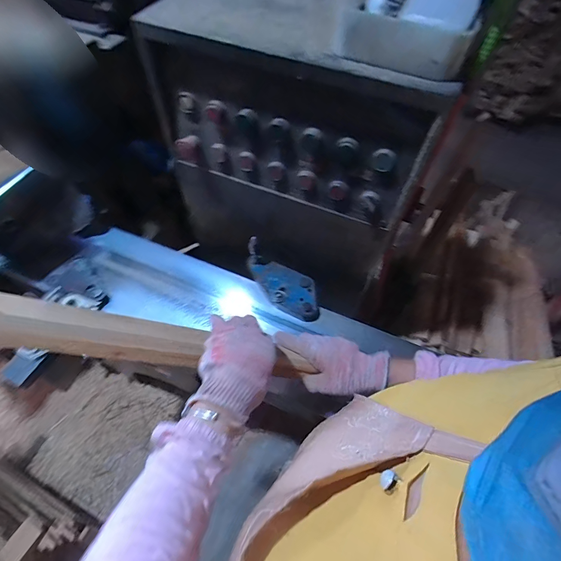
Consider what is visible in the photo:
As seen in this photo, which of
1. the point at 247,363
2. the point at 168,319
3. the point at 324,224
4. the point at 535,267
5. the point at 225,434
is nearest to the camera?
the point at 225,434

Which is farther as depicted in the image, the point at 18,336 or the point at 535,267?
the point at 535,267

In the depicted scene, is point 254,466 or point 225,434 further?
point 254,466

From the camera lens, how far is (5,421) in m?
1.260

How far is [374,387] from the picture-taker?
494 millimetres

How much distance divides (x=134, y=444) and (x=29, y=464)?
36.5cm

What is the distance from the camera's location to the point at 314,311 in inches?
26.47

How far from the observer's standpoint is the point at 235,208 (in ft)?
2.292

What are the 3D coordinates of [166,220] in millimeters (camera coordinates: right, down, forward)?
(-380, -199, 1101)

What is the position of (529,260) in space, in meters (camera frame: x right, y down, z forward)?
(0.839, -0.069, 1.116)

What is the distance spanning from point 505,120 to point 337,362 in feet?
8.228

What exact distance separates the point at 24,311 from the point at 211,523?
44.01 inches

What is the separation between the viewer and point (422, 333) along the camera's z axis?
918mm

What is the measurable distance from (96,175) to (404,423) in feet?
3.570

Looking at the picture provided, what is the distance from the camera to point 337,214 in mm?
582

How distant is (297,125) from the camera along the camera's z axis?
50.4 cm

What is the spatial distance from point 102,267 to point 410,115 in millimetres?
688

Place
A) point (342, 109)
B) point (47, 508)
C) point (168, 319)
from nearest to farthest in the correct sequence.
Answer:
point (342, 109) → point (168, 319) → point (47, 508)

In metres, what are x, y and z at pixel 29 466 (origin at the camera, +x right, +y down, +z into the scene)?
(-0.914, 0.677, 1.208)

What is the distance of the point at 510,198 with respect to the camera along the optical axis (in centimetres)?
160.3

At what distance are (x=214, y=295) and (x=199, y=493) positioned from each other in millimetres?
469

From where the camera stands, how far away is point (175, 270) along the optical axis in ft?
2.488

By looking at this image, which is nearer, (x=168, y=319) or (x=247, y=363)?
(x=247, y=363)
